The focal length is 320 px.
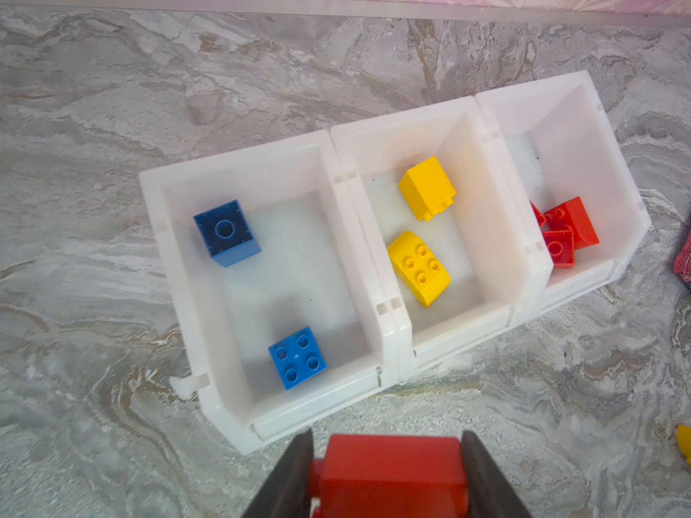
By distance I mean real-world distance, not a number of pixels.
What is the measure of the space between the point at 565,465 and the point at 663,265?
0.792 ft

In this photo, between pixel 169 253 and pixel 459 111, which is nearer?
pixel 169 253

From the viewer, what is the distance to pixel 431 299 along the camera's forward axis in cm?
27.8

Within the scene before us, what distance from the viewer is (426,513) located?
0.07m

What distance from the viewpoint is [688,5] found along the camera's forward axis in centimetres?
40.9

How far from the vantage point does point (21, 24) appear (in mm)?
311

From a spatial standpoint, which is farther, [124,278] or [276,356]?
[124,278]

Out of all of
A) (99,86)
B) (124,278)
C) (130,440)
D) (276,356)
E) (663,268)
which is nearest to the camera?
(276,356)

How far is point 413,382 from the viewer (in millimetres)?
282

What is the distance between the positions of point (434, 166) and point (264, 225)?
0.513 feet

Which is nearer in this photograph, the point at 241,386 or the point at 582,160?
the point at 241,386

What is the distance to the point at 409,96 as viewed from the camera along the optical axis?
0.33 m

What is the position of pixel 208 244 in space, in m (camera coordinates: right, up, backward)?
(-0.095, 0.010, -0.247)

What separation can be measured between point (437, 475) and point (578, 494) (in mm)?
322

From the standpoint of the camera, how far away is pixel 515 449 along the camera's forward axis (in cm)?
27.9

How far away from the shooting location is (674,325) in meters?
0.32

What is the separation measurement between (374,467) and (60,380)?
0.28 m

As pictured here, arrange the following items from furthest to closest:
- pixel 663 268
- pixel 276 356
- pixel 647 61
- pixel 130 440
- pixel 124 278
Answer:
pixel 647 61 → pixel 663 268 → pixel 124 278 → pixel 130 440 → pixel 276 356

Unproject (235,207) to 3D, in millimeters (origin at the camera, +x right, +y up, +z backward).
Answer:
(-80, 36, -255)

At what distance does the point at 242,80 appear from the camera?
1.051 ft

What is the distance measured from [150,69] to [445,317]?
0.34 metres

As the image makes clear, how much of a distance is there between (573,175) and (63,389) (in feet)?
1.51

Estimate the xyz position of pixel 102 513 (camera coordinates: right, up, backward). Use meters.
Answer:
(-0.168, -0.167, -0.250)
